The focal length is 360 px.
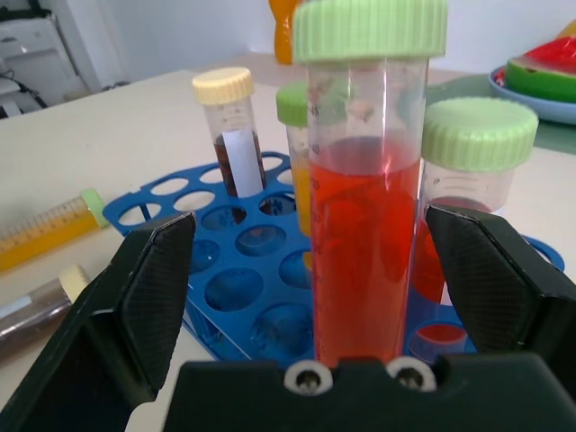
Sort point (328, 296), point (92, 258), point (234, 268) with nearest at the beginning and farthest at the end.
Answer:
point (328, 296) < point (234, 268) < point (92, 258)

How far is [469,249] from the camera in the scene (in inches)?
3.11

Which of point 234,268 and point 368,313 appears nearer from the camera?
point 368,313

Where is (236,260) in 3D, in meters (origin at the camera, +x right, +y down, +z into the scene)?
(-0.025, 0.023, 0.183)

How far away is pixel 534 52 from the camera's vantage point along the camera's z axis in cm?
41.4

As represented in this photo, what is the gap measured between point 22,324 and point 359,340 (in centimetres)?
19.5

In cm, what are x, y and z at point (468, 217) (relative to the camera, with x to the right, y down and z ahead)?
(4.2, 0.0, 8.2)

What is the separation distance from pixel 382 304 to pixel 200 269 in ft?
0.381

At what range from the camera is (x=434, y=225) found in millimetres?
106

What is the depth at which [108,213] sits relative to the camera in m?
0.237

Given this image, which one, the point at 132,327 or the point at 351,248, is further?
the point at 351,248

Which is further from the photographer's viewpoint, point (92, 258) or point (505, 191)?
point (92, 258)

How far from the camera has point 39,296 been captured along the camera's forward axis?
0.673 feet

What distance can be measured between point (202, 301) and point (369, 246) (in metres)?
0.093

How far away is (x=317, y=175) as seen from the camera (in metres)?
0.098

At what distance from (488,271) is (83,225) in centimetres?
30.9

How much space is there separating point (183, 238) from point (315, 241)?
3.8 cm

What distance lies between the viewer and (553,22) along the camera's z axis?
1.560ft

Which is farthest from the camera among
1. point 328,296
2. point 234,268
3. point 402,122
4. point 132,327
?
point 234,268

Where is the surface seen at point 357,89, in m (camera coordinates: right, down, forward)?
(0.016, -0.028, 0.079)

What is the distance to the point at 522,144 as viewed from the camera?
3.96 inches

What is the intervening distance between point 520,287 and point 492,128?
0.187 feet

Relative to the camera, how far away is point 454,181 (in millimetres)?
113
